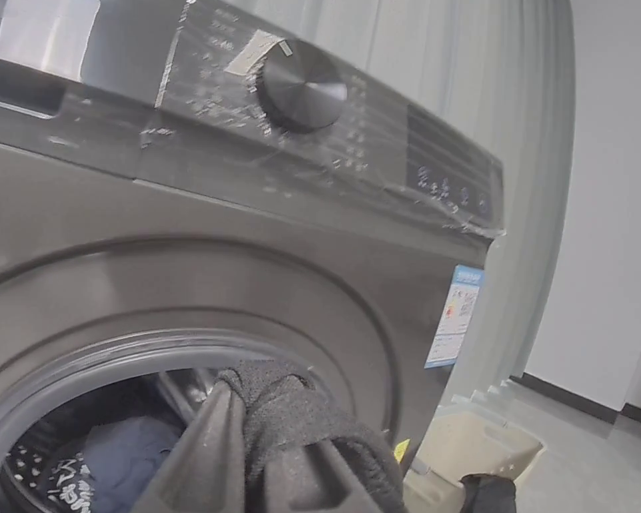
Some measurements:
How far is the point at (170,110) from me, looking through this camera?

15.5cm

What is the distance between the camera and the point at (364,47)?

88.0cm

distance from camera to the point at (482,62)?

124.8cm

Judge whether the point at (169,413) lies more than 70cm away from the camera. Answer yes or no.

no

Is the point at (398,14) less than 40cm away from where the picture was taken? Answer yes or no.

no

